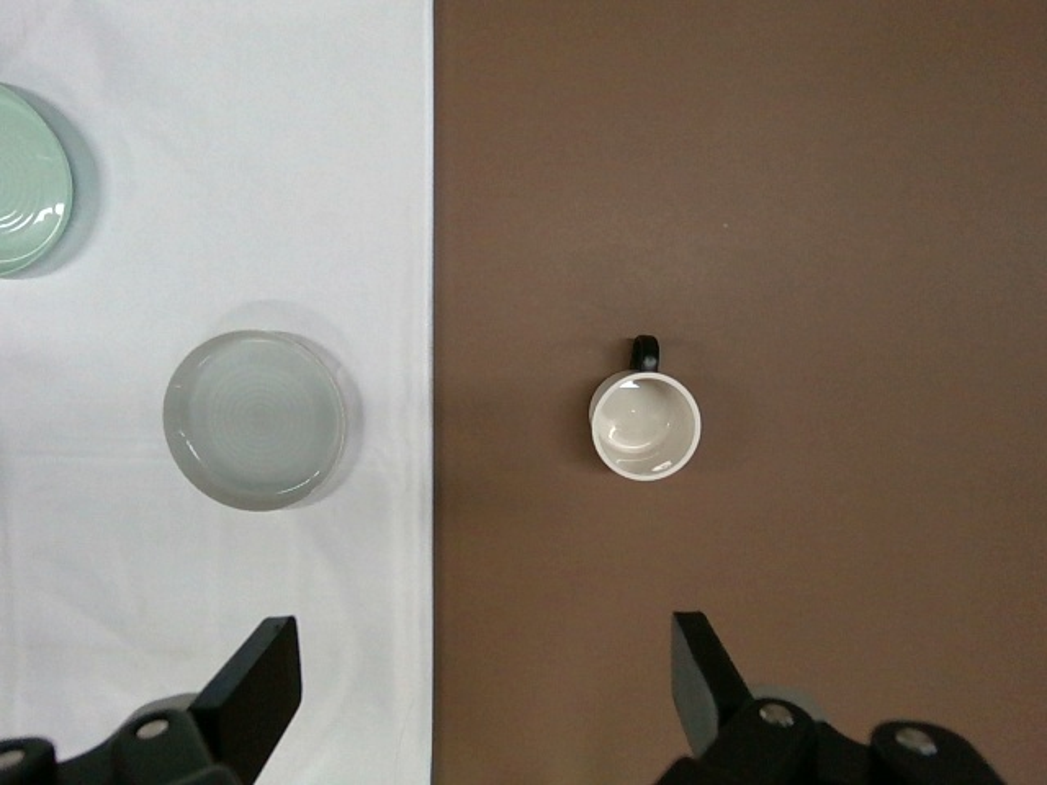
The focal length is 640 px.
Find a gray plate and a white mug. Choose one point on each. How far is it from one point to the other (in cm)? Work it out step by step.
Gray plate: at (256, 419), depth ≈ 64.3 cm
White mug: at (647, 422), depth ≈ 63.1 cm
Offset across the image ≈ 39.6 cm
Depth offset = 64.3 − 63.1 = 1.2 cm
Total distance = √(offset across the image² + depth offset²) = √(39.6² + 1.2²) = 39.6 cm
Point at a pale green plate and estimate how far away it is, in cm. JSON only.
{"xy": [25, 182], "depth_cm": 62.0}
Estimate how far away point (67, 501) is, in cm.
66.8
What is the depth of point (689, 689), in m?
0.132
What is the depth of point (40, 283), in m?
0.641
